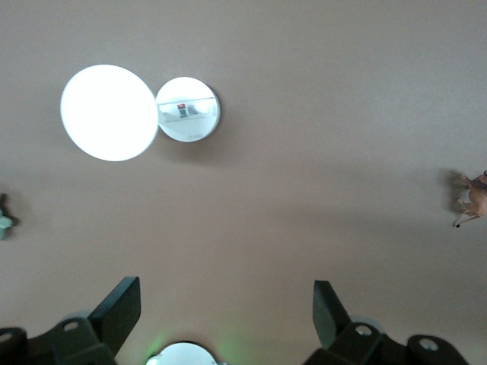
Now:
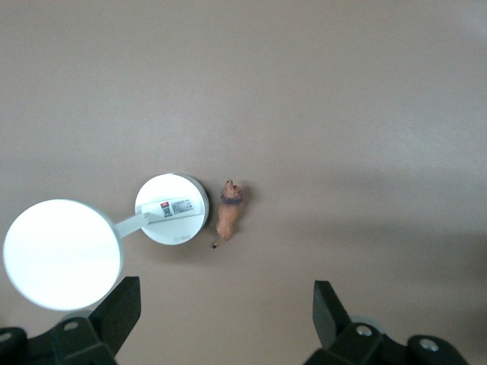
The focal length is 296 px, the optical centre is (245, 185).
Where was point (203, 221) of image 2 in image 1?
[215, 124]
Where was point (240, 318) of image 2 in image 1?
[238, 214]
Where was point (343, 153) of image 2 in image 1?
[342, 75]
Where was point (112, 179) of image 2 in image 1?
hidden
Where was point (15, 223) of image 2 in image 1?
[73, 80]
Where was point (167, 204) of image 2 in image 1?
[183, 105]
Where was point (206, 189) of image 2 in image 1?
[219, 98]
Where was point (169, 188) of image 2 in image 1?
[186, 89]
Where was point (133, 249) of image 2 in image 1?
[148, 147]
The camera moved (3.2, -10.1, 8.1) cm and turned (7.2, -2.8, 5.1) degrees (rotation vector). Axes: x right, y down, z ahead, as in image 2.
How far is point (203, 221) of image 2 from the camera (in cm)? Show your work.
Match in image 1: (215, 124)
Lens distortion: small
Corrected for the turn = (215, 124) rotated by (-7.2, 2.8, -5.1) degrees = (226, 164)
Shift in y = 164 - 221 = -57 px
Pixels from centre = 164 - 185 = -21 px
Depth = (focal length × move down - pixels from centre × move ahead) / shift = (296 × (-10.1) - (-21) × 8.1) / (-57) = (-2989.6 - (-170.1)) / (-57) = -2819.5 / (-57) = 49.5 cm
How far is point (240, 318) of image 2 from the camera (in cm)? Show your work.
Match in image 1: (238, 214)
Lens distortion: small
Corrected for the turn = (238, 214) rotated by (-7.2, 2.8, -5.1) degrees = (257, 252)
Shift in y = 252 - 318 = -66 px
Pixels from centre = 252 - 185 = 67 px
Depth = (focal length × move down - pixels from centre × move ahead) / shift = (296 × (-10.1) - 67 × 8.1) / (-66) = (-2989.6 - 542.7) / (-66) = -3532.3 / (-66) = 53.5 cm
